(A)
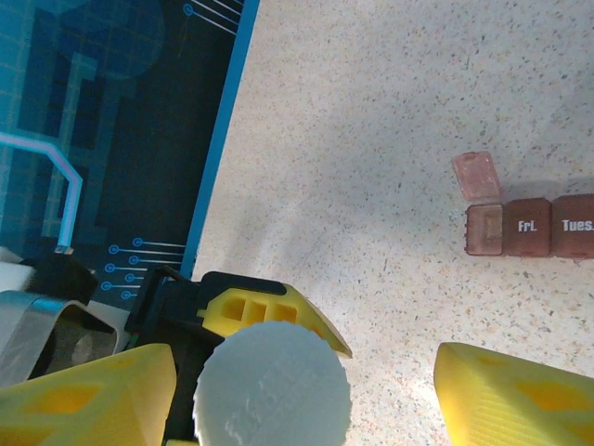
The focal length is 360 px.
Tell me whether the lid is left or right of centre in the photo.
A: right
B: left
A: right
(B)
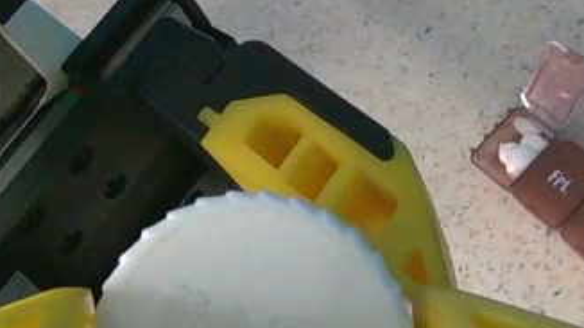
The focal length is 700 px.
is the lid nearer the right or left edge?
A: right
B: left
A: right
